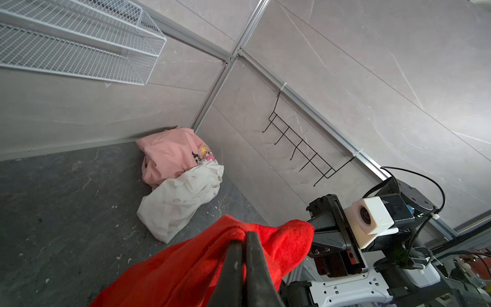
Answer: to be horizontally centred in the photo, the white fabric garment at (166, 211) moves right.
toward the pink garment at (174, 149), the camera-relative depth direction for the red cloth at (188, 287): farther
In terms of distance from the viewer, the white fabric garment at (166, 211) is, compared with the red cloth at (188, 287), farther.
The vertical direction in the picture that takes the white fabric garment at (166, 211) to the pink garment at (174, 149) is up.
the on-screen vertical direction for getting the pink garment at (174, 149) to the red cloth at (188, 287) is down
